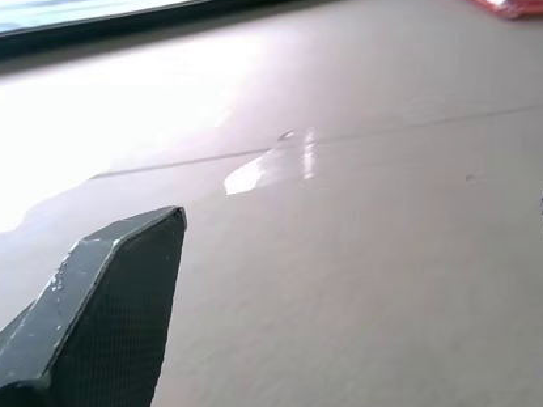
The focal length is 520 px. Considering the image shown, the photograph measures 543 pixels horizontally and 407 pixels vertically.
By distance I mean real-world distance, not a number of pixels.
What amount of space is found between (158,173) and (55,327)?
0.233 m

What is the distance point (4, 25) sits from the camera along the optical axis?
46.4 cm

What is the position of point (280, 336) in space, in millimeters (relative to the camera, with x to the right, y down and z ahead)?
(4, 48, 187)

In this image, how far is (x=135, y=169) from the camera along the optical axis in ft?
0.974

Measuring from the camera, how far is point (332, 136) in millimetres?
319

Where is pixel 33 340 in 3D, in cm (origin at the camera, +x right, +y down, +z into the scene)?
(-2.8, 1.6, 6.3)

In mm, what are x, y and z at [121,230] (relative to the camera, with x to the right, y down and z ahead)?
(-24, 4, 85)

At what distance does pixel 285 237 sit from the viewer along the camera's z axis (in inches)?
9.35

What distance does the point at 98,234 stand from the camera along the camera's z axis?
83mm

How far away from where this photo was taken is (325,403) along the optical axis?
0.164m

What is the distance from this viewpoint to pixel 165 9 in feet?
1.692

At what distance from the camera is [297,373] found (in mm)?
174

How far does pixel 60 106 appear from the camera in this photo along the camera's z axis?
0.371 metres

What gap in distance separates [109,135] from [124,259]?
10.72 inches

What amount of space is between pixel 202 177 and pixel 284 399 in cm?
14.9

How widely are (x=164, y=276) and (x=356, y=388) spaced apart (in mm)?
100
